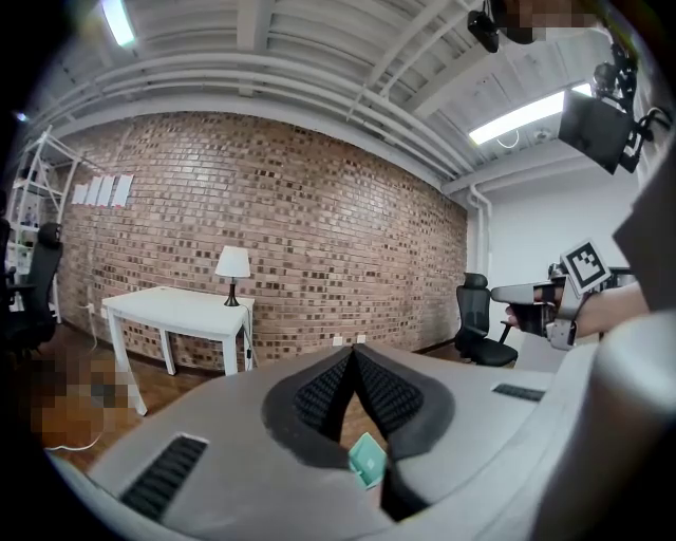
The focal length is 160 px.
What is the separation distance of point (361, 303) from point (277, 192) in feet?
3.95

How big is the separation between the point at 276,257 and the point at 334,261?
0.47 m

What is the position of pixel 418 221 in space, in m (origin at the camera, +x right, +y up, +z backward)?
(0.868, 0.536, -1.741)

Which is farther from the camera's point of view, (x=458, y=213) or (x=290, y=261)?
(x=458, y=213)

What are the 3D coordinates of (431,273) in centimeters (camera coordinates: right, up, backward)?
(107.7, -8.0, -184.3)

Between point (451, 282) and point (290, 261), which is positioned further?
point (451, 282)

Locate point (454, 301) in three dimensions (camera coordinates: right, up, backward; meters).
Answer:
(1.655, -0.530, -2.100)

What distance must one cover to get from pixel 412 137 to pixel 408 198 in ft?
2.14

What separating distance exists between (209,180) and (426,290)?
240.9 cm

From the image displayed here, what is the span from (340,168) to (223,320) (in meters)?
1.47

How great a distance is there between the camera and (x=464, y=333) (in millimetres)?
1175

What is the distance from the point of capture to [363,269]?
1455 millimetres

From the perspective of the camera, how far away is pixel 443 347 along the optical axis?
1.99 metres

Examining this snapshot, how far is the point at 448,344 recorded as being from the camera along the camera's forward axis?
204.7 centimetres

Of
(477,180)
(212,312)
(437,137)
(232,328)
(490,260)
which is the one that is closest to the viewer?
(232,328)

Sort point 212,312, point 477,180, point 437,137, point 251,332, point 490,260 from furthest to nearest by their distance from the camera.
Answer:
point 490,260
point 477,180
point 437,137
point 251,332
point 212,312

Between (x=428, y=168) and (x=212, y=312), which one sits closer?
(x=212, y=312)

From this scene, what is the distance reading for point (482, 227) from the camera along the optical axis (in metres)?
1.84

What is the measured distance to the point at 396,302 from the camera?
162.2 cm

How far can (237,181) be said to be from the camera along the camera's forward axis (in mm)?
997

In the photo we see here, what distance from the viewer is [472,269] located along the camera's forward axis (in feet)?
6.95

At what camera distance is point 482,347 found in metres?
1.04

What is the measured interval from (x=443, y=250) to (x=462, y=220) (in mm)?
813
